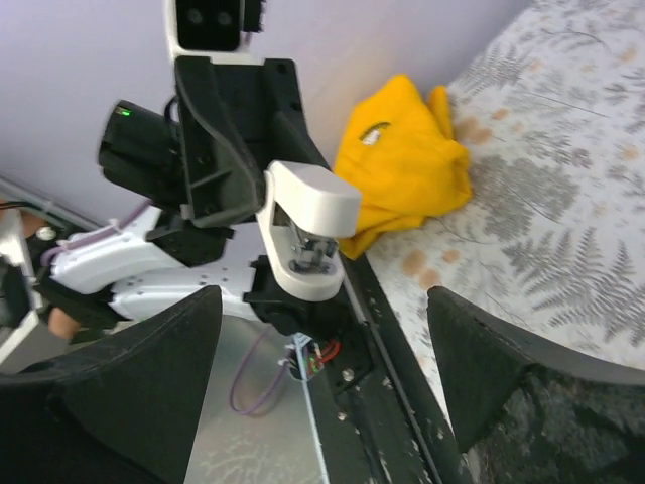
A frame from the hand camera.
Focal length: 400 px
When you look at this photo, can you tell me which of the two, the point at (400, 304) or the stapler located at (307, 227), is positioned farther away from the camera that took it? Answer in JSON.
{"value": "point at (400, 304)"}

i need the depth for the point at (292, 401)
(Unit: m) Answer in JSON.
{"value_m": 0.554}

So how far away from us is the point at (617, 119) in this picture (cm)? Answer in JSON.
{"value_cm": 41.3}

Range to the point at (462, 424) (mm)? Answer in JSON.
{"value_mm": 110}

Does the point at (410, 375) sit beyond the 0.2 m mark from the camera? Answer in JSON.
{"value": true}

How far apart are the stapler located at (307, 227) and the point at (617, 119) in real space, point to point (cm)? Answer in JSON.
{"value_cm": 43.8}

